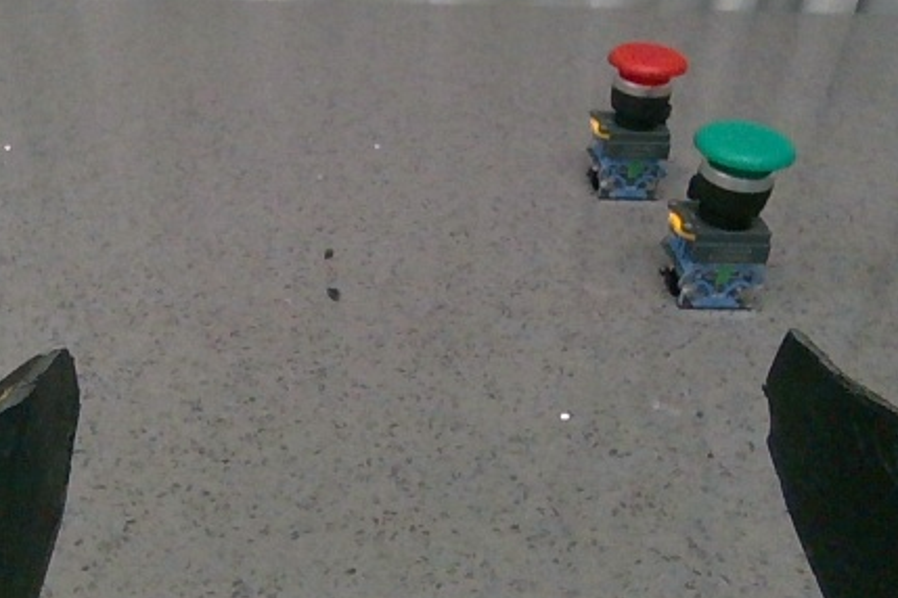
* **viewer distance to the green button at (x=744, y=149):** 32.5 centimetres
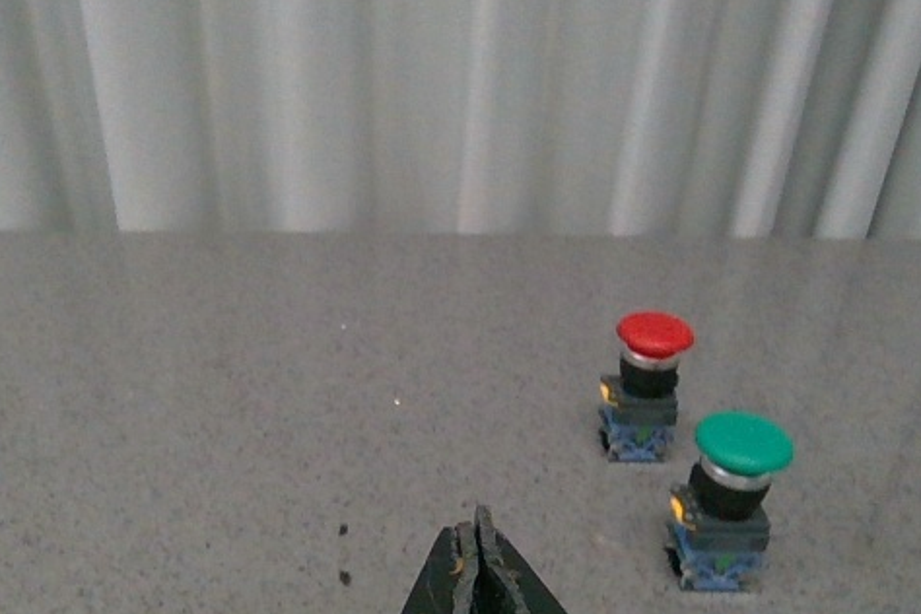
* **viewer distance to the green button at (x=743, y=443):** 30.7 centimetres
